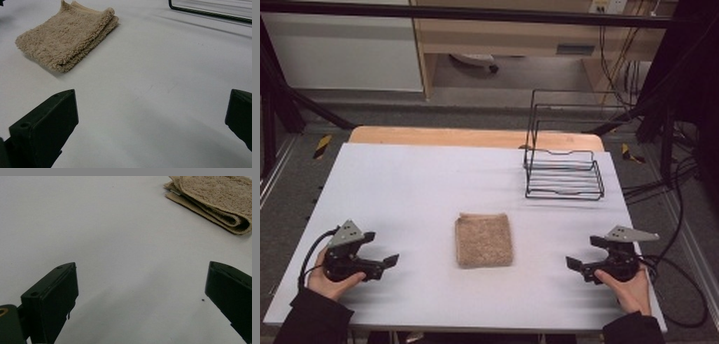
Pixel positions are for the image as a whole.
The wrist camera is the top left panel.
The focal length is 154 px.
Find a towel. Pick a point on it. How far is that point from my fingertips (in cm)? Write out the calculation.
Where the fingertips would meet: at (149, 92), depth ≈ 11.2 cm
Towel: at (67, 36), depth ≈ 22.9 cm
Forward = object depth - fingertip depth = 22.9 - 11.2 = 11.7 cm
Right of the fingertips ≈ -11.4 cm
Down from the fingertips ≈ -7.7 cm
Total distance = √(forward² + right² + down²) = √(11.7² + (-11.4)² + (-7.7)²) = 18.1 cm
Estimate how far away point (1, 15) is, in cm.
41.4
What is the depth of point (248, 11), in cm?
19.8
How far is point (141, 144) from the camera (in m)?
0.126
